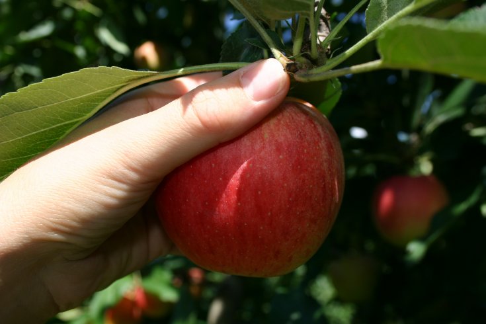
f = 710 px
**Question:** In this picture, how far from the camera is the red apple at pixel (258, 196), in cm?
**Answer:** Roughly 29 cm from the viewpoint.

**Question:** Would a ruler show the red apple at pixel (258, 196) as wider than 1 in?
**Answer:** Yes

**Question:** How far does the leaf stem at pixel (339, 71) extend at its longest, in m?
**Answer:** That's around 0.03 m.

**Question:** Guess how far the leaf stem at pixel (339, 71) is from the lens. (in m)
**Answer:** Around 0.26 m.

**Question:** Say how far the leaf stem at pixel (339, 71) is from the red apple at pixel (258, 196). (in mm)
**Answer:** Somewhere around 61 mm.

